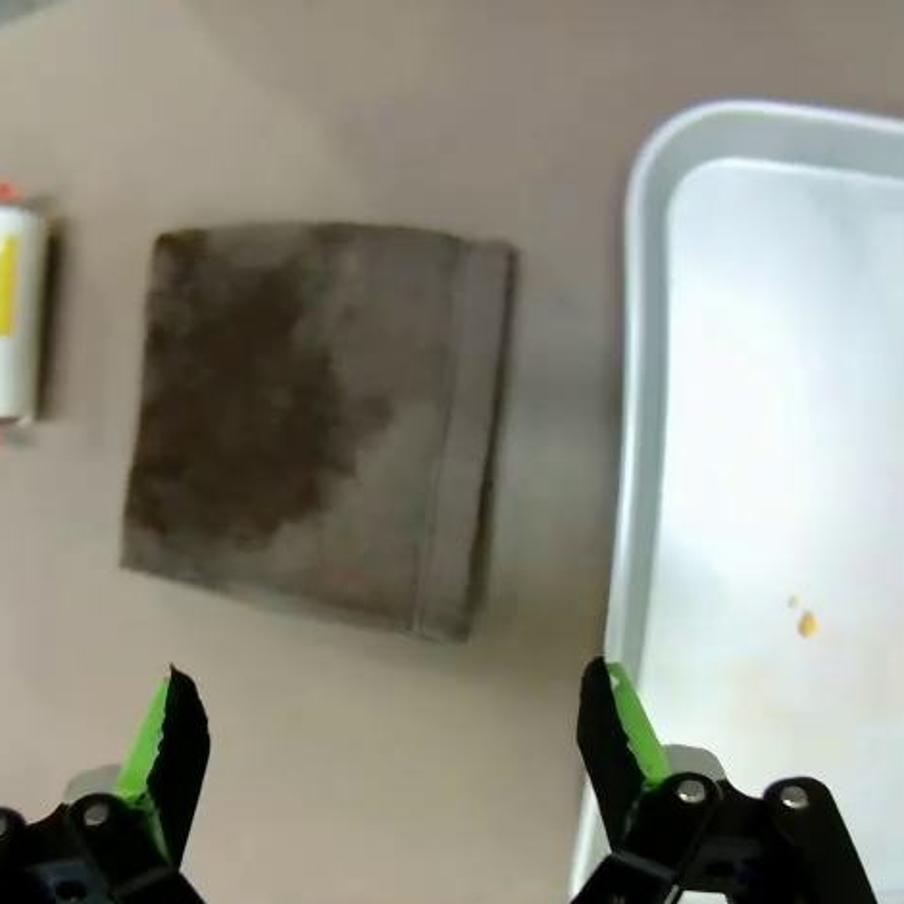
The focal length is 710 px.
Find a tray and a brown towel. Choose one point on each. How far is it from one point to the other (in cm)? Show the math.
Tray: at (801, 241), depth ~ 23.0 cm
Brown towel: at (314, 451), depth ~ 29.0 cm
Gap across the image ~ 20.9 cm
Depth gap = 29.0 - 23.0 = 6.0 cm
Distance = sqrt(gap across the image**2 + depth gap**2) = sqrt(20.9**2 + 6.0**2) = 21.7 cm
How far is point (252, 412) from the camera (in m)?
0.299
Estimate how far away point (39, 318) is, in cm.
33.4
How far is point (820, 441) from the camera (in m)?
0.233
